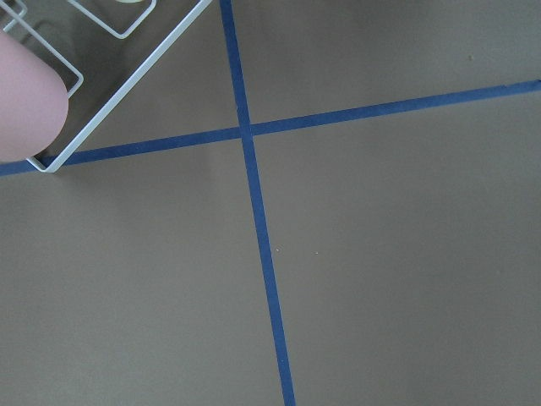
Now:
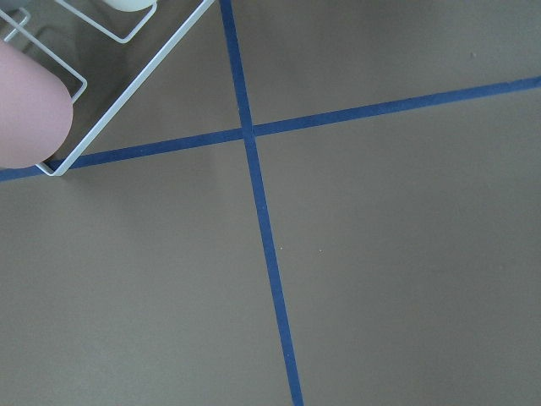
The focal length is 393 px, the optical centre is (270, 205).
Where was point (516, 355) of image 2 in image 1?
[515, 362]
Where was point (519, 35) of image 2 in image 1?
[517, 40]
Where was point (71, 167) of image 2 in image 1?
[64, 164]
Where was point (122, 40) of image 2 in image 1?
[121, 35]
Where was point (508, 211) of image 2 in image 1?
[507, 214]
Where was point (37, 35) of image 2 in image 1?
[35, 27]
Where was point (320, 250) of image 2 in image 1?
[317, 252]
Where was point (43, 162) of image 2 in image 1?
[35, 157]
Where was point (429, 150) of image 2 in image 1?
[428, 152]
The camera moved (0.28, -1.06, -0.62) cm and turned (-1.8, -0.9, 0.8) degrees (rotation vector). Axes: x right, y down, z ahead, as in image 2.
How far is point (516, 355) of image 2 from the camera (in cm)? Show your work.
Match in image 1: (515, 362)
Lens distortion: small
Without the rotation = (515, 362) rotated by (1.8, 0.9, -0.8) degrees = (523, 346)
Disparity in y = 346 - 355 = -9 px, too small to triangulate
Depth by eye ≈ 36.7 cm
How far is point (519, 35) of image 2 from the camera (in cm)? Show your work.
Match in image 1: (517, 40)
Lens distortion: small
Without the rotation = (517, 40) rotated by (1.8, 0.9, -0.8) degrees = (527, 20)
Disparity in y = 20 - 35 = -15 px
Pixels from centre = 20 - 205 = -185 px
Depth = (focal length · move down - pixels from centre · move ahead) / disparity = (393 · (-1.06) - (-185) · (-0.62)) / (-15) = (-416.58 - 114.7) / (-15) = -531.28 / (-15) = 35.4 cm
